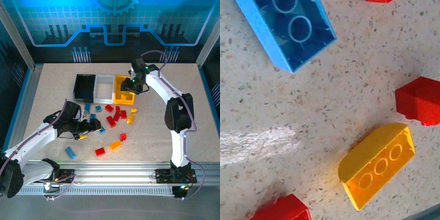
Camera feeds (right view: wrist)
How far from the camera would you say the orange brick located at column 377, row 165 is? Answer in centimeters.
The range from the camera to the orange brick located at column 377, row 165 is 22.9 centimeters.
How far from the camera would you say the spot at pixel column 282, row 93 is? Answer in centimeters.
The range from the camera to the spot at pixel column 282, row 93 is 18.9 centimeters.
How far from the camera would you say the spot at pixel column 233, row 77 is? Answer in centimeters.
The range from the camera to the spot at pixel column 233, row 77 is 16.9 centimeters.
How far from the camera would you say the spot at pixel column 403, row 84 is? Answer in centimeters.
The range from the camera to the spot at pixel column 403, row 84 is 25.0 centimeters.
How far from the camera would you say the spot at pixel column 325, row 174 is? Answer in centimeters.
The range from the camera to the spot at pixel column 325, row 174 is 22.9 centimeters.
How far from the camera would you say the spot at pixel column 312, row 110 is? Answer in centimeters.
The range from the camera to the spot at pixel column 312, row 110 is 20.6 centimeters.
